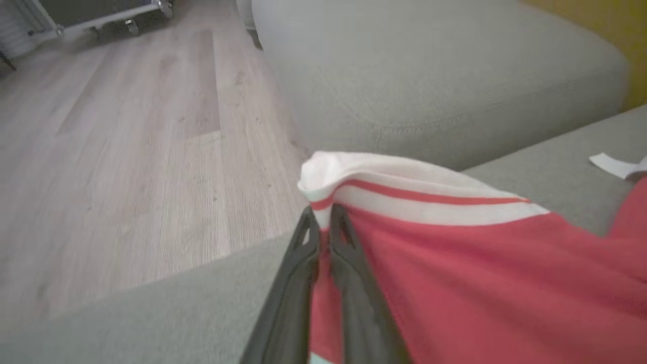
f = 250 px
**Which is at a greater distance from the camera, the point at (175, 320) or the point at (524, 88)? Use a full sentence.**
Between the point at (175, 320) and the point at (524, 88), the one lying at greater depth is the point at (524, 88).

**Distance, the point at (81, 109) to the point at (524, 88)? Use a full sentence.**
The direct distance between the point at (81, 109) and the point at (524, 88) works out to 1649mm.

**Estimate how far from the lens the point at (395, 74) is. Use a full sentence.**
Seen from the camera, the point at (395, 74) lies at a depth of 370mm.

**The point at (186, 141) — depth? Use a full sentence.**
Seen from the camera, the point at (186, 141) lies at a depth of 889mm.

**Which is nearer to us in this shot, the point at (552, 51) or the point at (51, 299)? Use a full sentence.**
Of the point at (552, 51) and the point at (51, 299), the camera is closer to the point at (552, 51).

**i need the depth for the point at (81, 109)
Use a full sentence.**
The scene depth at the point at (81, 109) is 1112mm.

